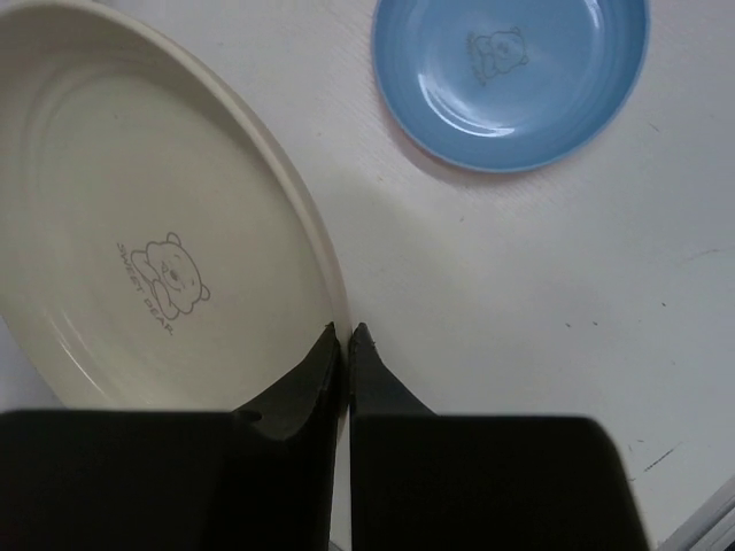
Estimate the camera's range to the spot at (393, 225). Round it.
~39cm

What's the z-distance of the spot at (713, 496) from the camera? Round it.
~39cm

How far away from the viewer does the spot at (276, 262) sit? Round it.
~16cm

